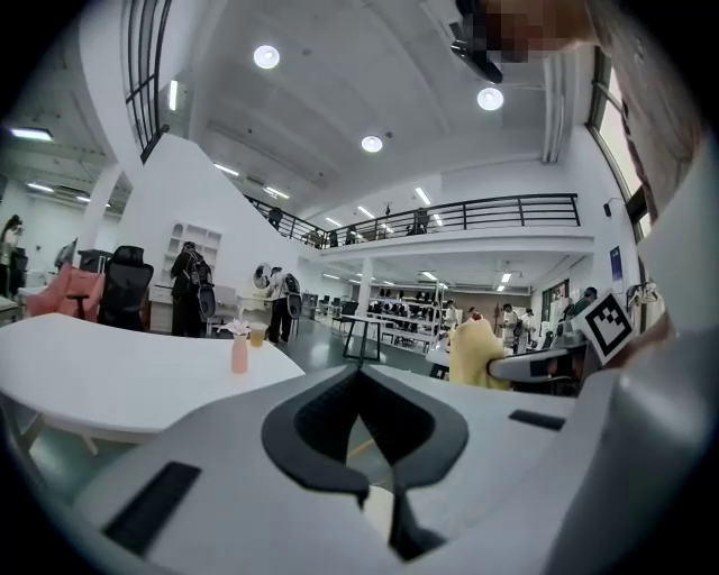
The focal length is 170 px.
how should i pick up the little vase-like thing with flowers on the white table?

grip it gently around its body and keep it upright so the flowers don't fall out or get crushed.

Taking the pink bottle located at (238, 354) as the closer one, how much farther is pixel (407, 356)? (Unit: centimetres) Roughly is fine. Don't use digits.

three hundred five centimetres

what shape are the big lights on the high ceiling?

round, like discs

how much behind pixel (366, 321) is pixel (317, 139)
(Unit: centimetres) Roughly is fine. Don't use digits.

one hundred forty-nine centimetres

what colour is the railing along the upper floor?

the railing up there is black.

